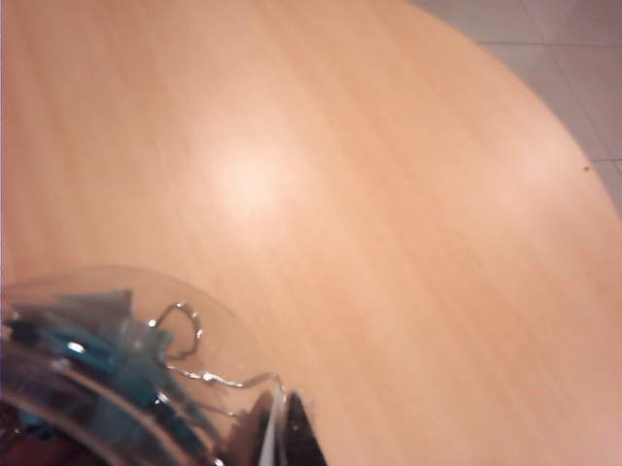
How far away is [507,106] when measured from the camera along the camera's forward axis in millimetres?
530

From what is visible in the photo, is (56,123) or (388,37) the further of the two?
(388,37)

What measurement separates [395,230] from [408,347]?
0.364 ft

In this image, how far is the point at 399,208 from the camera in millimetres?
436

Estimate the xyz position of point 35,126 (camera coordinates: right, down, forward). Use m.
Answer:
(-0.262, -0.098, 0.413)

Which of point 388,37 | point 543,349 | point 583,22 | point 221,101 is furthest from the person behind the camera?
point 583,22

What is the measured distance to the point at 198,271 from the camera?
371 millimetres

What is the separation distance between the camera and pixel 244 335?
1.140ft

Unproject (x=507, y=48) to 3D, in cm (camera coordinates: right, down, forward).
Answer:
(85.5, -82.2, 198.8)

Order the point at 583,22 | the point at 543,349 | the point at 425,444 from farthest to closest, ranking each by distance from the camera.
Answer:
the point at 583,22 > the point at 543,349 > the point at 425,444

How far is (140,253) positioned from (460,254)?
288 millimetres

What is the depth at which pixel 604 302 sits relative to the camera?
0.422 metres

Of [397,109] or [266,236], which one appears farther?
[397,109]

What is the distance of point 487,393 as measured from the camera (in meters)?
0.361

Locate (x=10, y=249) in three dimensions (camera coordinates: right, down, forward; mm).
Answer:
(-245, 14, 354)

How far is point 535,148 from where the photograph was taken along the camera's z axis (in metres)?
0.504

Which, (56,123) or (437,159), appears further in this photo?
(437,159)

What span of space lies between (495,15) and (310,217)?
2.139 m

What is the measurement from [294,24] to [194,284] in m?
0.352

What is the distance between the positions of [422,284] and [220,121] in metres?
0.257

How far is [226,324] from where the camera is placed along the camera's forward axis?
0.349 metres

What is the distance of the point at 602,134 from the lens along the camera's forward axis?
1.805 metres

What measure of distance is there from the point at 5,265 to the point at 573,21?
259.9 cm
